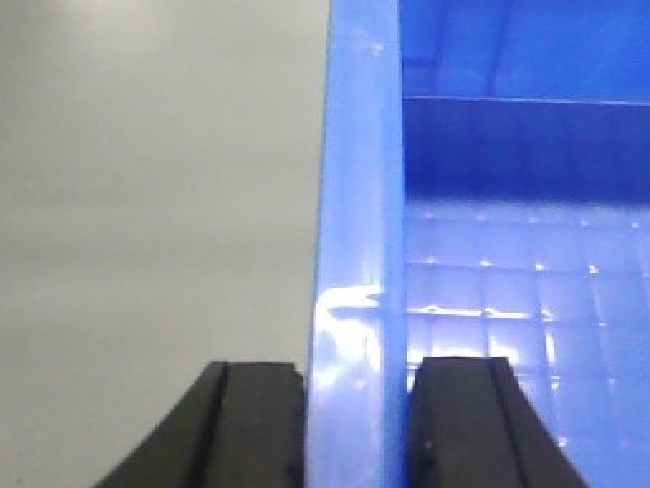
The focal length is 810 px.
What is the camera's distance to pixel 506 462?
3.52 inches

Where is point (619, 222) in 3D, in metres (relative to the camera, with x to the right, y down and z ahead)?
(0.117, -0.009, 0.325)

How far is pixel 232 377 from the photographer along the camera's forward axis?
0.347 ft

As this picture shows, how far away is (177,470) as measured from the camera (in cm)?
8.6

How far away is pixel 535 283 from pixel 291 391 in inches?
8.83

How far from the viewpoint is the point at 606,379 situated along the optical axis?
0.291 meters

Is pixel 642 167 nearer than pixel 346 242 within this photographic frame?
No

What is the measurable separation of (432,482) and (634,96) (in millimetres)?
300

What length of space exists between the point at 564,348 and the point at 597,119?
0.109 meters

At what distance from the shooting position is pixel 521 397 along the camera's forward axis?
0.327 feet

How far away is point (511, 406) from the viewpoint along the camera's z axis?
3.85 inches

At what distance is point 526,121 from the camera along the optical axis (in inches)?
13.66

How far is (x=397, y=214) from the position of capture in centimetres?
11.6

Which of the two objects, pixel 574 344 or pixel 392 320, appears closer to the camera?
pixel 392 320

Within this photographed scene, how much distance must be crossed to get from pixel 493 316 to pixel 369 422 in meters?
0.206

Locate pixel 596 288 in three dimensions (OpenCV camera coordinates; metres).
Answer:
(0.103, 0.017, 0.311)

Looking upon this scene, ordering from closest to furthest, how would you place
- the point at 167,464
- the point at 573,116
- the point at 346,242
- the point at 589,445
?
the point at 167,464, the point at 346,242, the point at 589,445, the point at 573,116
